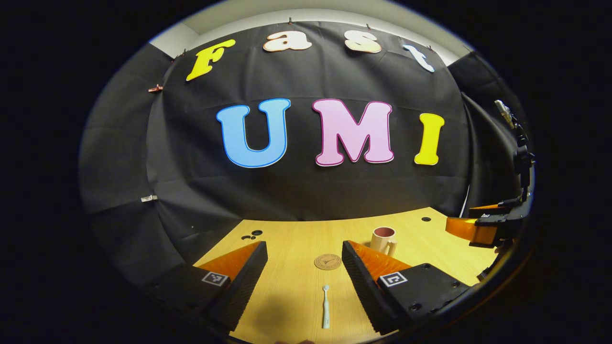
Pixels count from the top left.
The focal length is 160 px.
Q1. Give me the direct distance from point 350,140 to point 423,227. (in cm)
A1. 59.7

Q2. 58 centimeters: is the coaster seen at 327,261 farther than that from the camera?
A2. no

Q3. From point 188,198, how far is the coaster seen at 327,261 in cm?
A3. 73.6

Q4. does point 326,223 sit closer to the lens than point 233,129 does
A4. no

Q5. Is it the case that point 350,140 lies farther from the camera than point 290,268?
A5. yes

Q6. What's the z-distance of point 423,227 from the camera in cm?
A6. 53.4

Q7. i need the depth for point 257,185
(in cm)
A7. 68.9

